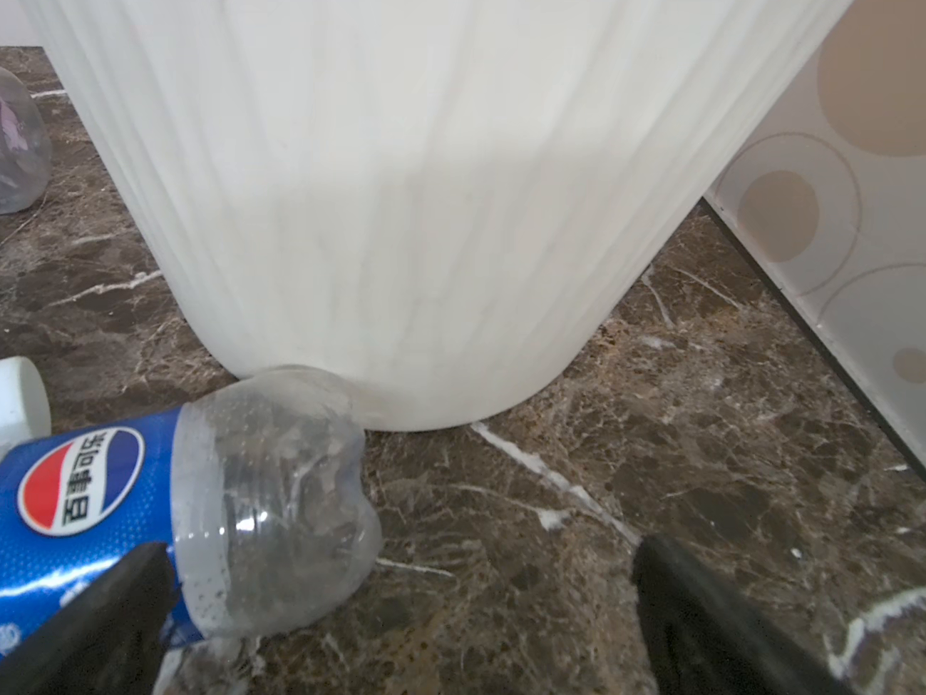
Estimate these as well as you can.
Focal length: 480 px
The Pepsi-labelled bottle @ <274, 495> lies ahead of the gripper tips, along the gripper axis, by 2.0 cm.
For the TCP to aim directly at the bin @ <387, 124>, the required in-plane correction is 0.2 cm left and 7.4 cm up.
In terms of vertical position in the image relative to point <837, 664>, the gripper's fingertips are further up.
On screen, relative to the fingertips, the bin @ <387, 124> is higher.
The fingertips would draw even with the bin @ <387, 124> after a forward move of 2.7 cm.
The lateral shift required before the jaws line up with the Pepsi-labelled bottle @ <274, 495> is 3.0 cm left.
